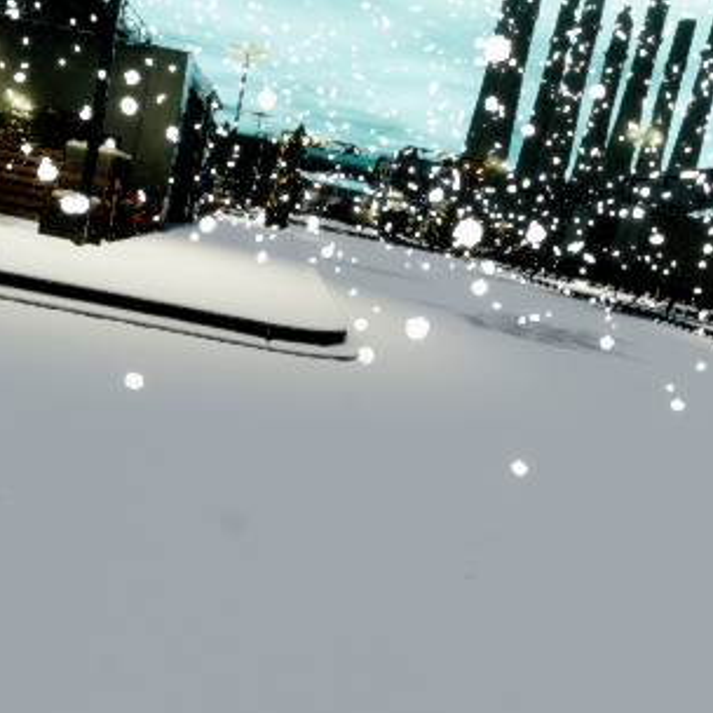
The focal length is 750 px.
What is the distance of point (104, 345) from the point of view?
7.12 meters

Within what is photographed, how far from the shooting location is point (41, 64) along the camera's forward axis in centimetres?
1961

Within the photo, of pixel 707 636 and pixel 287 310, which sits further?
pixel 287 310

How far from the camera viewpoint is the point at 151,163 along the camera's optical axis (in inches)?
798

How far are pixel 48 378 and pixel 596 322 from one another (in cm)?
2166

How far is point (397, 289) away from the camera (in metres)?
21.3

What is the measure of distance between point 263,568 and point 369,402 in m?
3.89

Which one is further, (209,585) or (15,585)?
(209,585)

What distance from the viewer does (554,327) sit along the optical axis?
65.5 ft

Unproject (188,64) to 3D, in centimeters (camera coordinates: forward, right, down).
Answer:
(2012, -471, -809)

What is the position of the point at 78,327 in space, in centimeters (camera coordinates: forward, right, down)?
(770, -298, -32)

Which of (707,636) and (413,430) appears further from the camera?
(413,430)

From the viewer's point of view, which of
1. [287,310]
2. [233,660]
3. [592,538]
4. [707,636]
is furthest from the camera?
[287,310]

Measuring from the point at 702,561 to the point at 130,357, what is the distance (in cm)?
488

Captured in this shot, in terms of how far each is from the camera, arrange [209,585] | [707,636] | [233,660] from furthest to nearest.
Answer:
[707,636], [209,585], [233,660]

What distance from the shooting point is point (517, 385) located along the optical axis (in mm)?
10067

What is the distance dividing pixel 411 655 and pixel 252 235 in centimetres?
2694

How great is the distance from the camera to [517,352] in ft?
43.7

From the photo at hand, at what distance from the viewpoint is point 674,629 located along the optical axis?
4003mm

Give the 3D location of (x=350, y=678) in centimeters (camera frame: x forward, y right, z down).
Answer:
(287, -4, 121)

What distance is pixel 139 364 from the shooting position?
6.75m

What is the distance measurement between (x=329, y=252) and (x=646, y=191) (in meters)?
7.75

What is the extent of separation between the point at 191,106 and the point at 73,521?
2503cm
